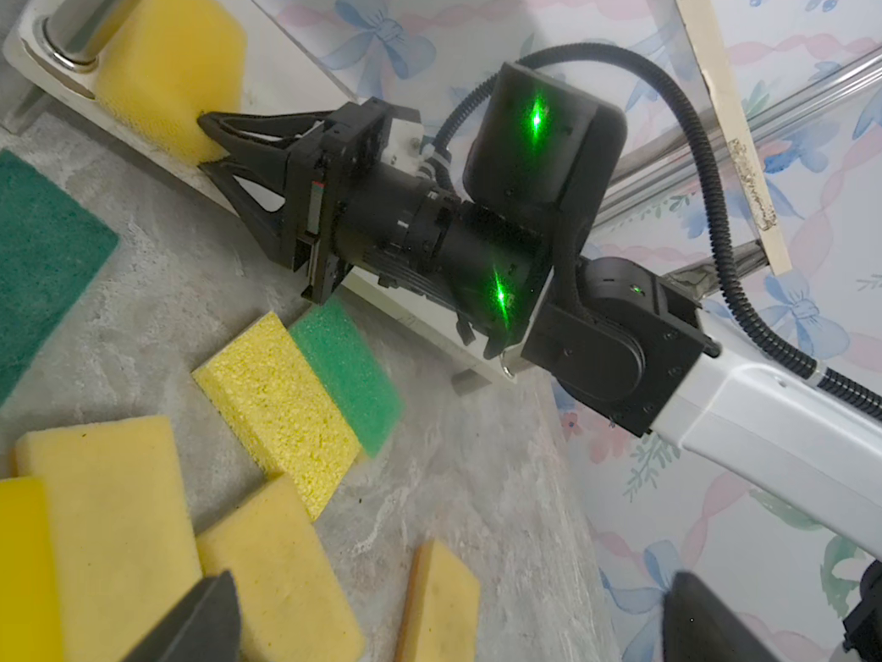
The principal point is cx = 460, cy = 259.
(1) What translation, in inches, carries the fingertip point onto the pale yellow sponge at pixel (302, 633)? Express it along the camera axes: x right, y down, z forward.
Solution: [-3.4, 5.6, 9.4]
